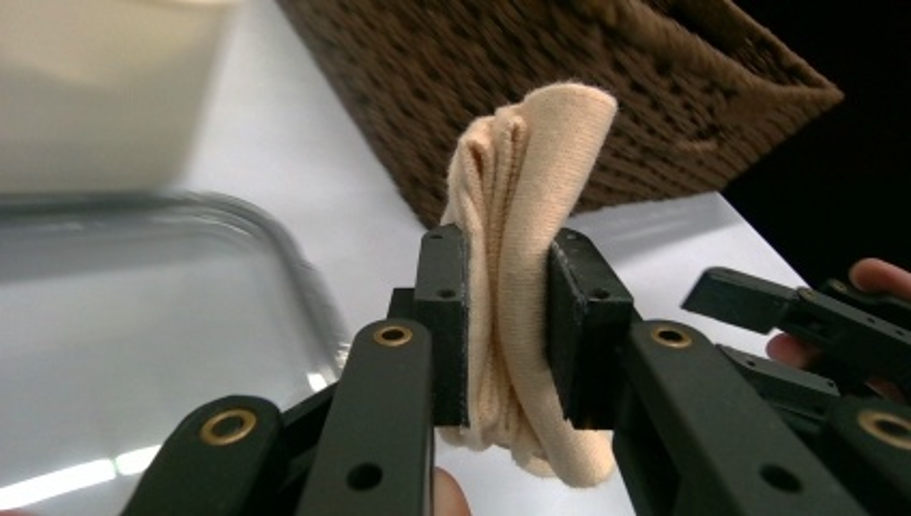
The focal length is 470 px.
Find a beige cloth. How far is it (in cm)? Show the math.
Position in the image: (527, 153)
Endpoints: (527, 469), (529, 95)
Size in pixels = √((529 − 527)² + (469 − 95)²) = 374 px
Real size ≈ 8.3 cm
Depth = focal length × real size ÷ size in pixels = 470 × 8.3 ÷ 374 = 10.4 cm
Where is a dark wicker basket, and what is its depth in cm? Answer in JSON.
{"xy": [426, 61], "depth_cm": 20.1}
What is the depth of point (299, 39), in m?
0.27
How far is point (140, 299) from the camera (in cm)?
13.6
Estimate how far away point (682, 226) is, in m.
0.37
